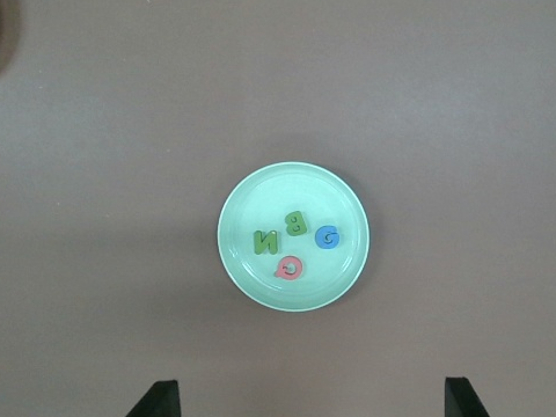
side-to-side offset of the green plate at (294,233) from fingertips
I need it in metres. Roughly 0.048 m left.
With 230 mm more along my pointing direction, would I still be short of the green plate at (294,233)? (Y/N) Y
